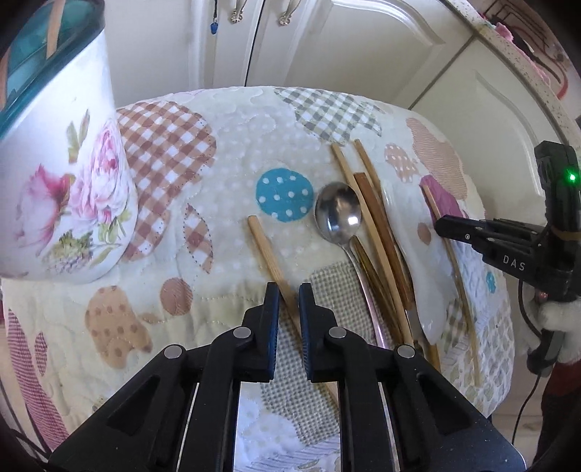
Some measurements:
From the lens, the metal spoon seen at (339, 214) is about five inches away.
The distance between the camera and the patchwork quilt seen at (232, 145) comes out to six inches.
Along the camera's viewing axis, the light wooden chopstick seen at (267, 250) is five inches out.
The spot at pixel (393, 88) sits sixteen inches from the camera.
Seen from the camera, the spot at pixel (426, 152) lies at a depth of nine inches.
